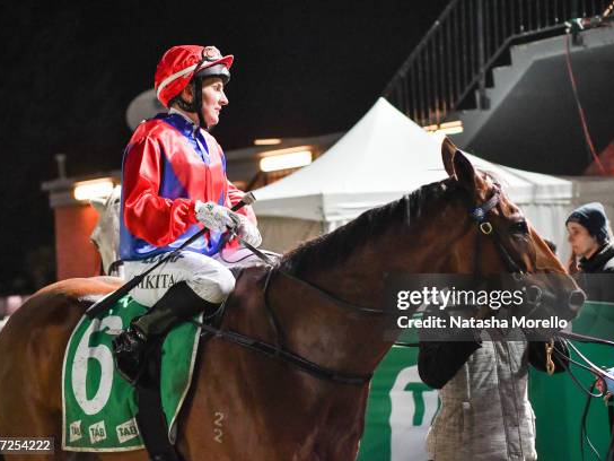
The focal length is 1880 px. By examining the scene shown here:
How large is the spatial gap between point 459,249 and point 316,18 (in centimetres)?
2852

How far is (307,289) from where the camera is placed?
7.67 meters

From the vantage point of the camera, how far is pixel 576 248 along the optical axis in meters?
12.6

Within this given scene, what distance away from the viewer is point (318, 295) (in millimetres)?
7586

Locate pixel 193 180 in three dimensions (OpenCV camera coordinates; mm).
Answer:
(-505, -224, 8364)

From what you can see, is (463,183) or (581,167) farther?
(581,167)

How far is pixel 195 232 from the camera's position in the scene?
28.4 ft

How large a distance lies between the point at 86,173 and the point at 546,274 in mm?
44834

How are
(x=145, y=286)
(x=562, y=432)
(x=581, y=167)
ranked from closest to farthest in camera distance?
(x=145, y=286) → (x=562, y=432) → (x=581, y=167)

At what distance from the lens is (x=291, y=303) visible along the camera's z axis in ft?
25.4

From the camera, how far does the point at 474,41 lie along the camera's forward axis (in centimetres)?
2948

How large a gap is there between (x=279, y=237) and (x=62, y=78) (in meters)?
36.4

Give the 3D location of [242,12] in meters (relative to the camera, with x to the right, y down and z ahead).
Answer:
(-1.32, -4.41, 38.07)

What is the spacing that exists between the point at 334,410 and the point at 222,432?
0.49m

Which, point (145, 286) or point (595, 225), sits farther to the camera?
point (595, 225)

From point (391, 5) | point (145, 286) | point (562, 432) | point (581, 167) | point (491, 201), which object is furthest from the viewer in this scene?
point (391, 5)

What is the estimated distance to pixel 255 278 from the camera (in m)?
8.10

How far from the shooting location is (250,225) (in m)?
8.21

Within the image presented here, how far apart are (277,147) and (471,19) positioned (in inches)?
205

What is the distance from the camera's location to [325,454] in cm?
730

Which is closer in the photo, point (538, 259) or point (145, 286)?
point (538, 259)

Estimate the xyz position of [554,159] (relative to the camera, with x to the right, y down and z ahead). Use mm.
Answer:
(3430, -977, 25958)

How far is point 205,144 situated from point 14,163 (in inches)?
1804
